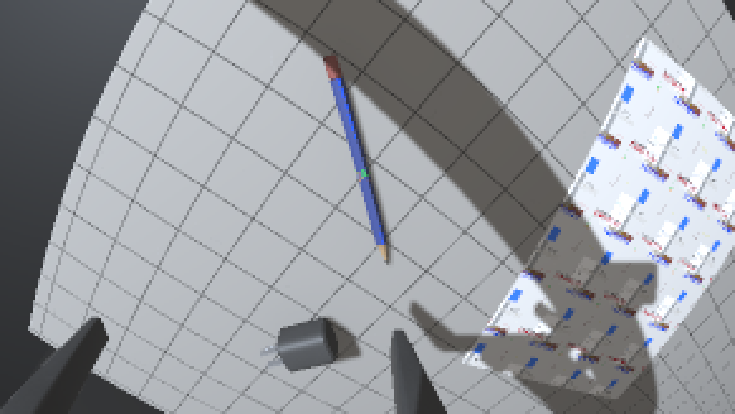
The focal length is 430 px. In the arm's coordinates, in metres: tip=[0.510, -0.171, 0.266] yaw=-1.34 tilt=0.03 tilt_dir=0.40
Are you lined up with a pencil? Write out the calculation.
Pencil: pixel (357, 150)
Spot straight below the gripper: (298, 162)
Offset right in the image: about 0.037 m
Offset up in the image: about 0.011 m
Image right, in the arm's axes = (cos(yaw), sin(yaw)) = (cos(-1.34), sin(-1.34)) = (0.229, -0.973)
Image up, in the arm's axes = (-sin(yaw), cos(yaw)) = (0.973, 0.229)
Move = offset right * image right + offset up * image up = 0.037 * (0.229, -0.973) + 0.011 * (0.973, 0.229) = (0.019, -0.033) m
Target = tip + move = (0.510, -0.171) + (0.019, -0.033) = (0.529, -0.204) m
Length of the move = sqrt(0.019^2 + (-0.033)^2) = 0.038 m
Lined up (within 0.02 m)? 0.038 >= 0.02, so no
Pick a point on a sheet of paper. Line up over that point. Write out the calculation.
Sheet of paper: pixel (630, 236)
Spot straight below the gripper: (298, 162)
Offset right in the image: about 0.257 m
Offset up in the image: about -0.043 m
Image right, in the arm's axes = (cos(yaw), sin(yaw)) = (cos(-1.34), sin(-1.34)) = (0.229, -0.973)
Image up, in the arm's axes = (-sin(yaw), cos(yaw)) = (0.973, 0.229)
Move = offset right * image right + offset up * image up = 0.257 * (0.229, -0.973) + (-0.043) * (0.973, 0.229) = (0.017, -0.260) m
Target = tip + move = (0.510, -0.171) + (0.017, -0.260) = (0.527, -0.431) m
Length of the move = sqrt(0.017^2 + (-0.260)^2) = 0.261 m
Lined up already (within 0.02 m)? 0.261 >= 0.02, so no
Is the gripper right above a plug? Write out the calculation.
Plug: pixel (304, 347)
Spot straight below the gripper: (298, 162)
Offset right in the image: about 0.002 m
Offset up in the image: about -0.130 m
Image right, in the arm's axes = (cos(yaw), sin(yaw)) = (cos(-1.34), sin(-1.34)) = (0.229, -0.973)
Image up, in the arm's axes = (-sin(yaw), cos(yaw)) = (0.973, 0.229)
Move = offset right * image right + offset up * image up = 0.002 * (0.229, -0.973) + (-0.130) * (0.973, 0.229) = (-0.126, -0.032) m
Target = tip + move = (0.510, -0.171) + (-0.126, -0.032) = (0.384, -0.203) m
Length of the move = sqrt((-0.126)^2 + (-0.032)^2) = 0.130 m
Lined up (within 0.02 m)? 0.130 >= 0.02, so no
